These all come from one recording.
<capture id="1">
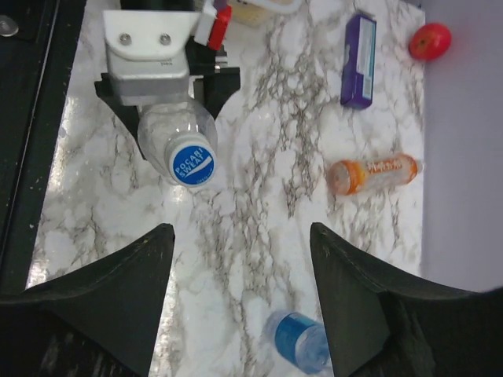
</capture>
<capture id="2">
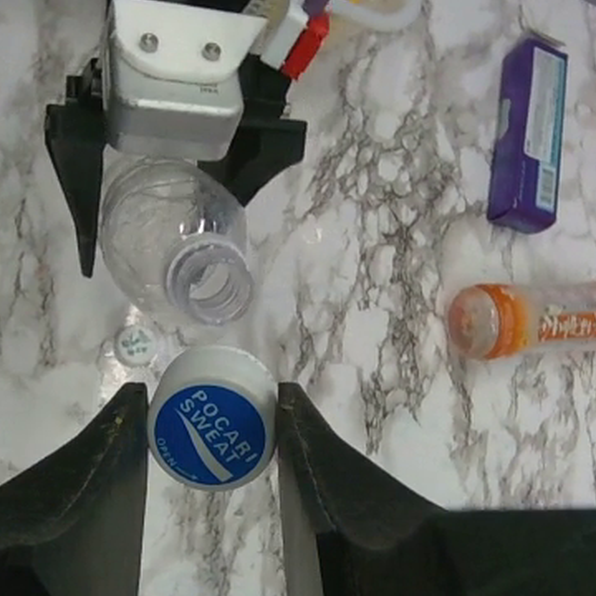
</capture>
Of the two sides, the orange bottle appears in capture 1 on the right.
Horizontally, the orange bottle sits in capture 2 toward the right.
